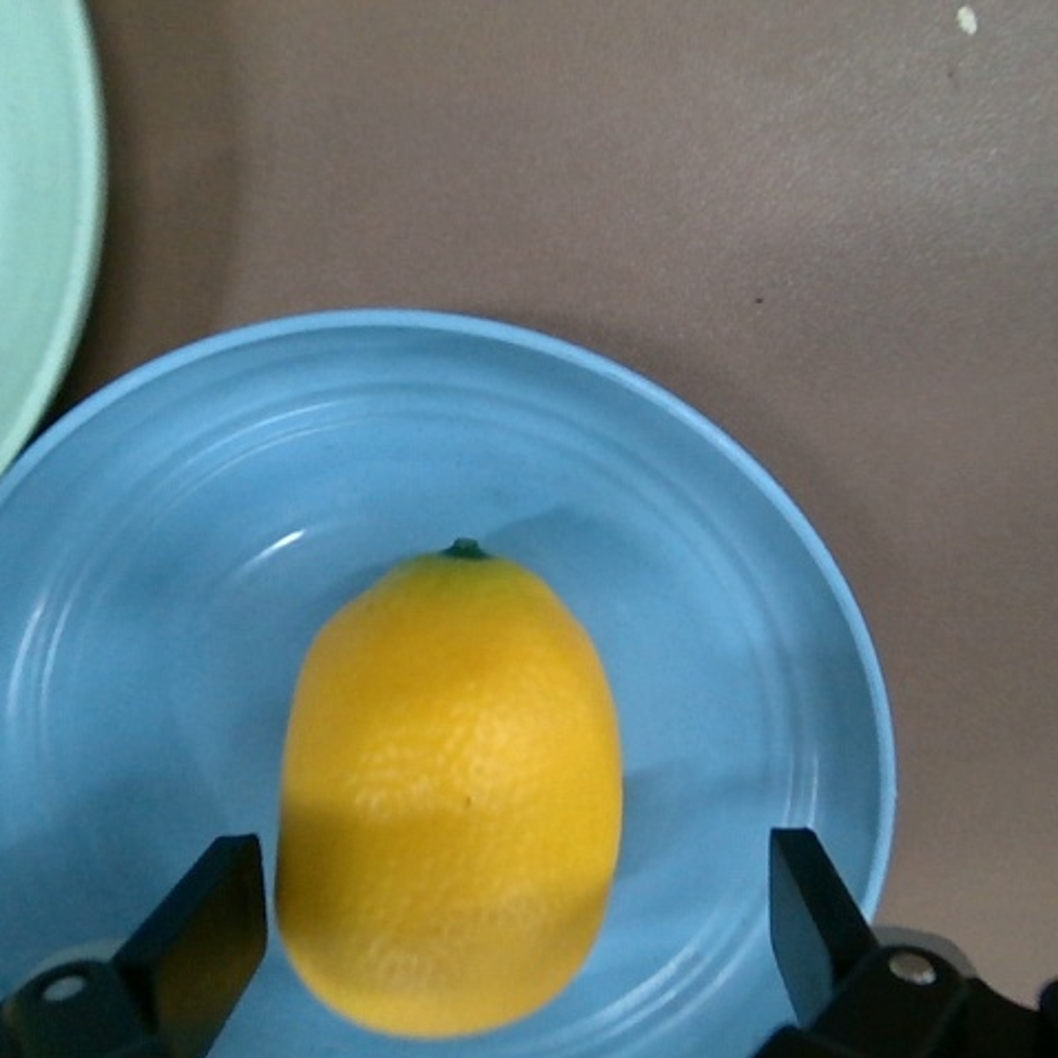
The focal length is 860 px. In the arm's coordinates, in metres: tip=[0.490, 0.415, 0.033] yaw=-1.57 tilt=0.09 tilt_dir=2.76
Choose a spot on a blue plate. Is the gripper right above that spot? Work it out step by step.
Blue plate: at (747, 576)
Going straight down, the gripper lands at: (518, 846)
Offset right in the image ≈ 0.045 m
Offset up in the image ≈ 0.048 m
Image right, in the arm's axes = (cos(yaw), sin(yaw)) = (cos(-1.57), sin(-1.57)) = (0.001, -1.000)
Image up, in the arm's axes = (-sin(yaw), cos(yaw)) = (1.000, 0.001)
Move = offset right × image right + offset up × image up = 0.045 × (0.001, -1.000) + 0.048 × (1.000, 0.001) = (0.048, -0.045) m
Goal = tip + move = (0.490, 0.415) + (0.048, -0.045) = (0.538, 0.370) m
Distance to move = √(0.048² + (-0.045)²) = 0.066 m
Lined up (within 0.02 m)? 0.066 ≥ 0.02, so no
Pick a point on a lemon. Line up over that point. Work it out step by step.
Lemon: at (450, 795)
Going straight down, the gripper lands at: (518, 846)
Offset right in the image ≈ -0.008 m
Offset up in the image ≈ 0.024 m
Image right, in the arm's axes = (cos(yaw), sin(yaw)) = (cos(-1.57), sin(-1.57)) = (0.001, -1.000)
Image up, in the arm's axes = (-sin(yaw), cos(yaw)) = (1.000, 0.001)
Move = offset right × image right + offset up × image up = -0.008 × (0.001, -1.000) + 0.024 × (1.000, 0.001) = (0.024, 0.008) m
Goal = tip + move = (0.490, 0.415) + (0.024, 0.008) = (0.514, 0.423) m
Distance to move = √(0.024² + 0.008²) = 0.025 m
Lined up to begin with (within 0.02 m)? 0.025 ≥ 0.02, so no
